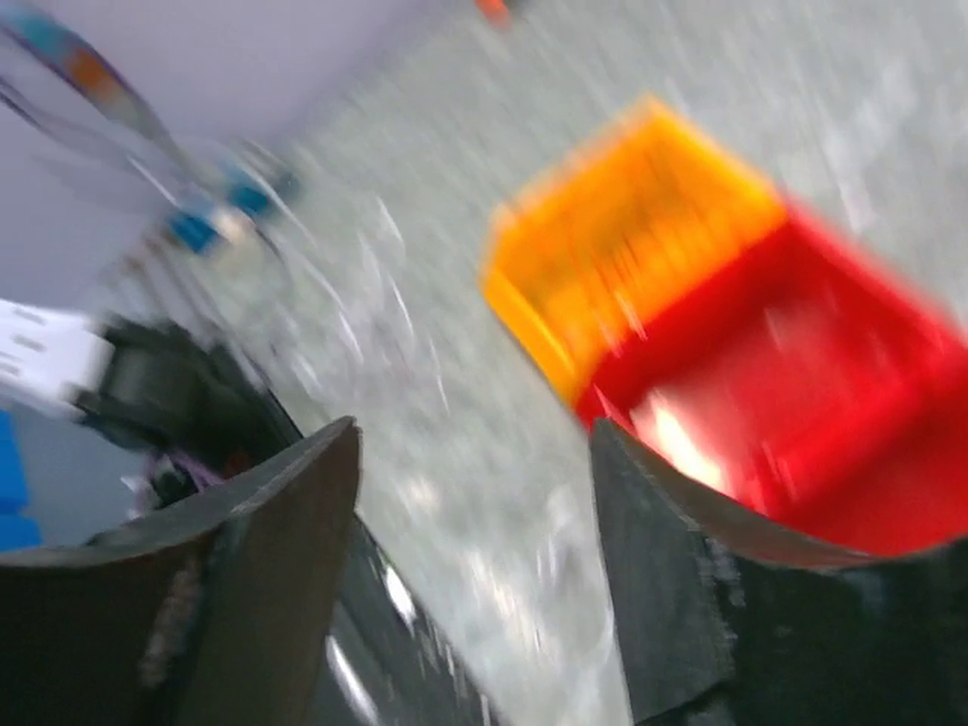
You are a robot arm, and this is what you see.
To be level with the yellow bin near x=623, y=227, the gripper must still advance 30.2 cm.
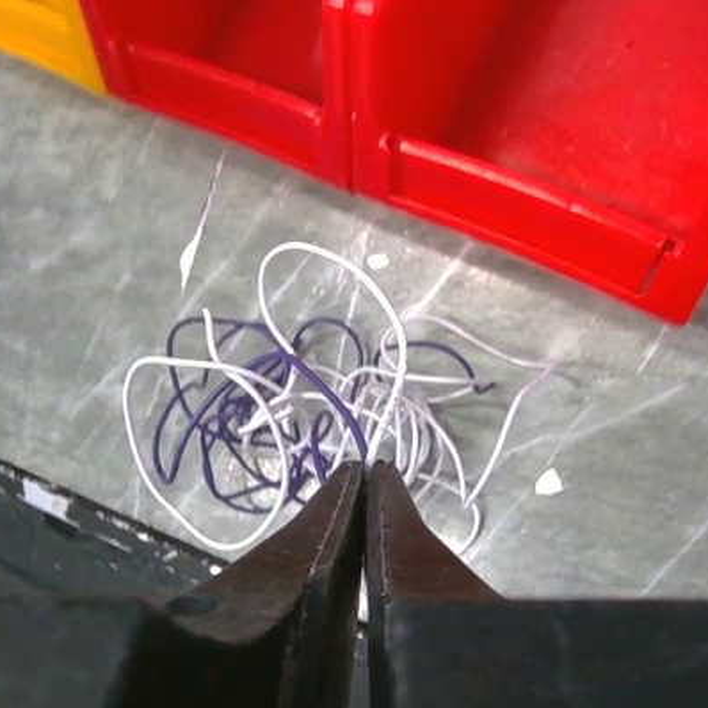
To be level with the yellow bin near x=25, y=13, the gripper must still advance 21.9 cm.
